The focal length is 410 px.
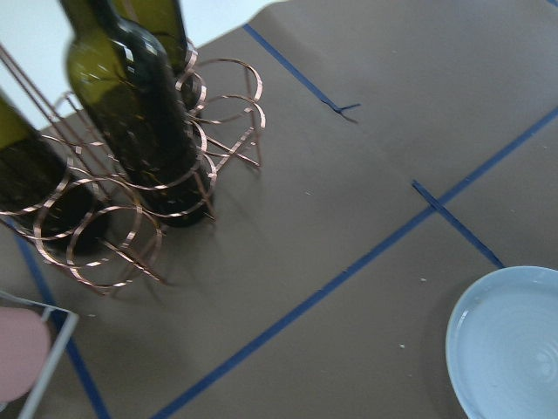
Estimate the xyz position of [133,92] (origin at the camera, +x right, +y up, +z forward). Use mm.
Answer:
(-105, 86, 293)

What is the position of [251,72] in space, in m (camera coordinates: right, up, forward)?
(-0.039, 0.193, 0.562)

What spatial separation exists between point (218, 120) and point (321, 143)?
13.6cm

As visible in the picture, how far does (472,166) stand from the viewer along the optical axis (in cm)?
48.7

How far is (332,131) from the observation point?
515 millimetres

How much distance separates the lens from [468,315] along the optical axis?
15.94 inches

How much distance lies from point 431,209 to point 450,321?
0.425 ft

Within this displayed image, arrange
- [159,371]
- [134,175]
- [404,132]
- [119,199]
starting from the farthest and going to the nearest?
[404,132] → [119,199] → [159,371] → [134,175]

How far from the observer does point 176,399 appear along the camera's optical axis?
381 millimetres

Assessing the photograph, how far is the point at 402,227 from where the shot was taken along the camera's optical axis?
45.4 cm

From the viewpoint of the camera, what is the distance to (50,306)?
0.420 metres

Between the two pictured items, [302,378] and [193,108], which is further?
[193,108]

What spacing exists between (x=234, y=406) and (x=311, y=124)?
337 mm

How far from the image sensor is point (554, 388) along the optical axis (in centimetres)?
37.7

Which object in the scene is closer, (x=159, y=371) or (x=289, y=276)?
(x=159, y=371)

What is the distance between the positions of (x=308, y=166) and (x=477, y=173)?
0.660ft

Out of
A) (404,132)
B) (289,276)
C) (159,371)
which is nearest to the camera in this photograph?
(159,371)

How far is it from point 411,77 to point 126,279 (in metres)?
0.444

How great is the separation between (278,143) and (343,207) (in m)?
0.118

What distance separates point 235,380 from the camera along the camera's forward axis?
0.388 metres

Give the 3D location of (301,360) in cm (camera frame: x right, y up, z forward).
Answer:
(2.1, -14.4, 39.5)

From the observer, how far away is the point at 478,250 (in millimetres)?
441

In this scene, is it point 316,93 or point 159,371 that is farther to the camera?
point 316,93
